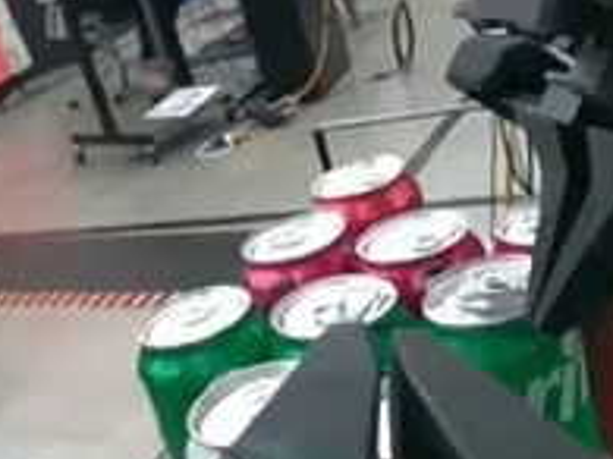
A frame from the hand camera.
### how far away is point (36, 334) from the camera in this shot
119.2 inches

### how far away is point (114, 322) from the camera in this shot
117.0 inches

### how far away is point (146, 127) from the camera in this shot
168.0 inches

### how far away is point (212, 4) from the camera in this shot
196.7 inches

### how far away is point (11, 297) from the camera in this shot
132.6 inches

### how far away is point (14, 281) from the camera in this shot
137.0 inches

